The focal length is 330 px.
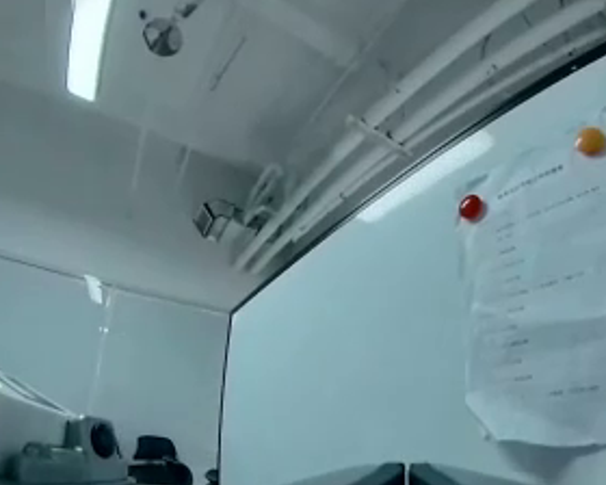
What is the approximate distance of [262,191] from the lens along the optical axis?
2.87m

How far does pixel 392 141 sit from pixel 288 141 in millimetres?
1348

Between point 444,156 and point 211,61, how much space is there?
8.244ft

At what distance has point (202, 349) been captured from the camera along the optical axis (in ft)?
9.39

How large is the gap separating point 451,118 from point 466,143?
1359mm

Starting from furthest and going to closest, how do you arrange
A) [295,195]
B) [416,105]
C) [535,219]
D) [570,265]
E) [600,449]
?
[295,195], [416,105], [535,219], [570,265], [600,449]

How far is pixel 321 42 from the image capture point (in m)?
2.09

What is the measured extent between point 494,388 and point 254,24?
2.57 m

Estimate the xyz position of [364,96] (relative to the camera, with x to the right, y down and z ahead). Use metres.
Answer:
(0.405, -1.082, 2.361)

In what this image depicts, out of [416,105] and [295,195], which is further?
[295,195]

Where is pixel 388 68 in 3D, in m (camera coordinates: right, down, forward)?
(0.519, -1.211, 2.137)

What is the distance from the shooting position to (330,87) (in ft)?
7.92

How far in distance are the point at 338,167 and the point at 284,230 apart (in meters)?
0.79

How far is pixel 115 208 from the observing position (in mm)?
3098

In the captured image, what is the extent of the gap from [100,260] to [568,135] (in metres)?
3.31

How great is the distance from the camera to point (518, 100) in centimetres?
33.8

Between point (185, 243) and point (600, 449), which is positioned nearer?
point (600, 449)

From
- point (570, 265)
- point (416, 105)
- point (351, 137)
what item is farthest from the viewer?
point (351, 137)

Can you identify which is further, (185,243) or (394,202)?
(185,243)

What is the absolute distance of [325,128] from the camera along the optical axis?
8.785 ft

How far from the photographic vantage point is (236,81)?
2.54 metres

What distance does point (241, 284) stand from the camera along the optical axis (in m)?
3.28

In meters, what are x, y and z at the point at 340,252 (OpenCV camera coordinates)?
(0.065, 0.016, 0.576)
